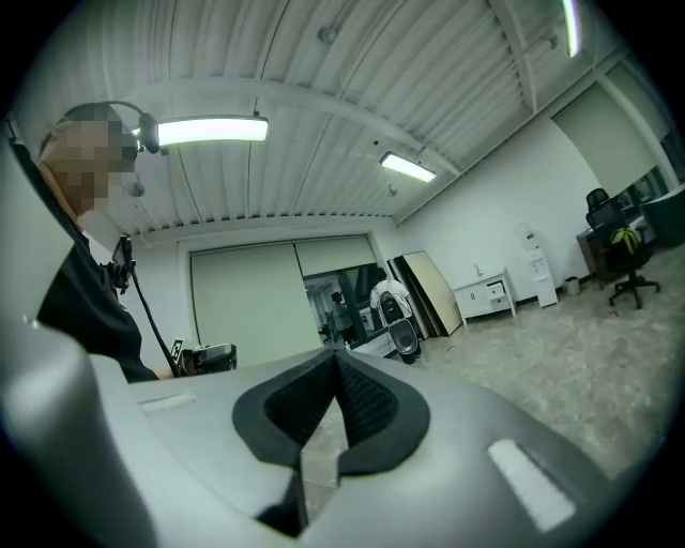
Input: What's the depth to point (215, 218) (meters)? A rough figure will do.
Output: Depth: 2.06 m.
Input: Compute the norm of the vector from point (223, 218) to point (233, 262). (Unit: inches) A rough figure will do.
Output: 28 in
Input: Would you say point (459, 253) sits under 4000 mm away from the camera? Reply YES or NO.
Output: YES.
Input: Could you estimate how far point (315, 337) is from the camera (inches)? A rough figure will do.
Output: Roughly 99 in.
